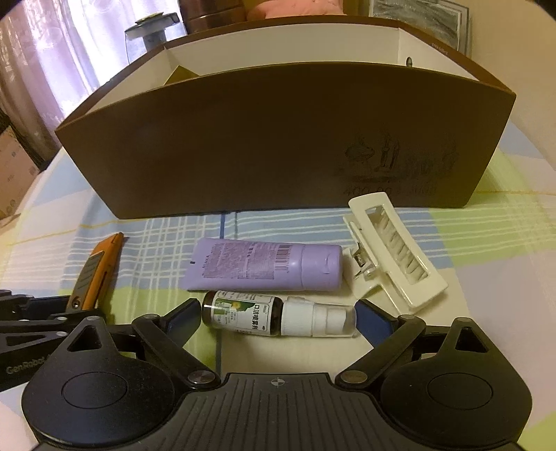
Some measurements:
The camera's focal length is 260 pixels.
- How far are the surface at (407,244) and the surface at (313,56) from each other? No need to be exact.
- ~0.30 m
- Say which is nearer to the lens: the surface at (355,201) or the surface at (97,69).
- the surface at (355,201)
- Is it the surface at (365,403) or the surface at (407,244) that's farther from the camera?
- the surface at (407,244)
